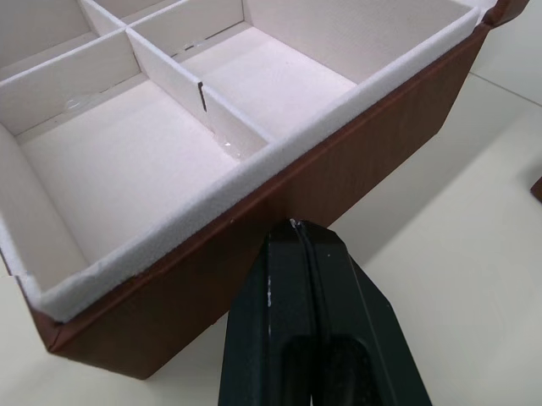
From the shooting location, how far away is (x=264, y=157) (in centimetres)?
7.9

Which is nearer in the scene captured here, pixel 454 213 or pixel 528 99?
pixel 454 213

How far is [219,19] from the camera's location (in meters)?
0.201

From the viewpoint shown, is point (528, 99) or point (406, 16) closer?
point (406, 16)

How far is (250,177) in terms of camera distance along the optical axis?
0.259ft

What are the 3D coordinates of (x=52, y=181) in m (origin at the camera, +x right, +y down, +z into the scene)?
(-0.101, -0.009, 0.152)

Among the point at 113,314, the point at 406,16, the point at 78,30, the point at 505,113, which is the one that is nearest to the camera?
the point at 113,314

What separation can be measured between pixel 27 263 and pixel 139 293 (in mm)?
24

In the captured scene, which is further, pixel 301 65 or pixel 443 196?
pixel 301 65

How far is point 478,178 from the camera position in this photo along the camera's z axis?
146 millimetres

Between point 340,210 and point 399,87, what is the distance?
50 mm

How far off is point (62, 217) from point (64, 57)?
0.271ft

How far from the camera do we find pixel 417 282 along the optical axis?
0.121 m

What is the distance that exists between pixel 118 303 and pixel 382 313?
53 millimetres

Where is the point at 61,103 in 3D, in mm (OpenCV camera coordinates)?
(-110, -52, 173)

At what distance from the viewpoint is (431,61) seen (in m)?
0.108

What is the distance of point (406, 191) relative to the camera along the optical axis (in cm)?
14.4

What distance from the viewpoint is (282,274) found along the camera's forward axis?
0.069m

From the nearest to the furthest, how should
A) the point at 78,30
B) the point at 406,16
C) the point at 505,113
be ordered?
the point at 406,16
the point at 505,113
the point at 78,30

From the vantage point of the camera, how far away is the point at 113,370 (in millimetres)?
84

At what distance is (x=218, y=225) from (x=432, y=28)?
11.7cm

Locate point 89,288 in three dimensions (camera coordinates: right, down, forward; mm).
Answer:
(-36, 17, 65)

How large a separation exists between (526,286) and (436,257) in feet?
0.102
